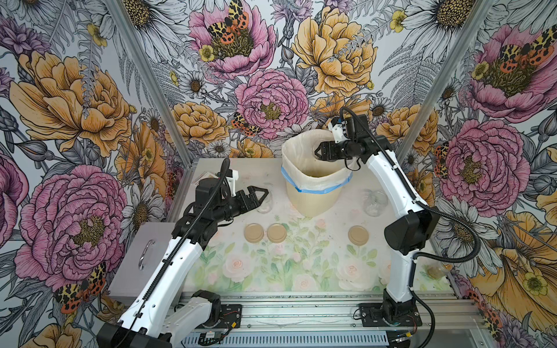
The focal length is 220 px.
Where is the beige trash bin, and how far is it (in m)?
(312, 208), 1.036 m
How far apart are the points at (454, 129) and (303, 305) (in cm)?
89.1
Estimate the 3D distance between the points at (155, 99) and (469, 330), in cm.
146.4
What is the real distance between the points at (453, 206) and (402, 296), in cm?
47.4
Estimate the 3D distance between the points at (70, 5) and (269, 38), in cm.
56.3
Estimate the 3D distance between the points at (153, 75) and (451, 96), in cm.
121.1
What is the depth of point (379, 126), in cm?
110.9
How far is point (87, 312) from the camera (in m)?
0.632
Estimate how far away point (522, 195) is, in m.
0.629
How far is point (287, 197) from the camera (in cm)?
106.6
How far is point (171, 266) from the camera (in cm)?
45.1
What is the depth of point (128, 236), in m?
0.798
